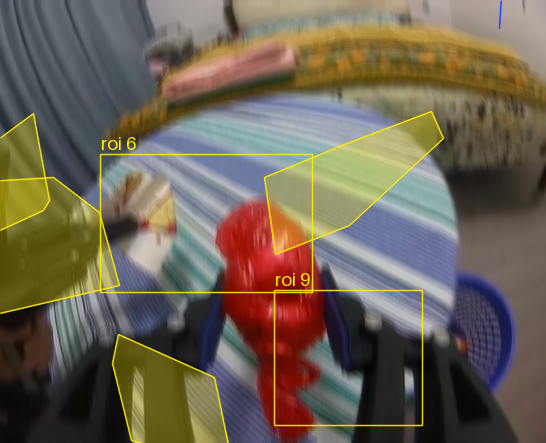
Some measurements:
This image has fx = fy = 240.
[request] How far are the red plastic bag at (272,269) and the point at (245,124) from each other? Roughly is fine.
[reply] ~38 cm
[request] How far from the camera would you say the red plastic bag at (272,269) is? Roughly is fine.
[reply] ~10 cm
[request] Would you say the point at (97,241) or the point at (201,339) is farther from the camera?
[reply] the point at (97,241)
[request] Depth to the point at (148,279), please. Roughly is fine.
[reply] ~24 cm
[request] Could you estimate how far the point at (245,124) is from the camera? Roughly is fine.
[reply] ~42 cm
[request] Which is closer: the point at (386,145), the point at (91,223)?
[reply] the point at (91,223)
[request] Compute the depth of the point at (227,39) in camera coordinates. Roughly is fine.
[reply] ~190 cm
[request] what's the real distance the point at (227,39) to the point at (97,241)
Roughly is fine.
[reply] ~260 cm
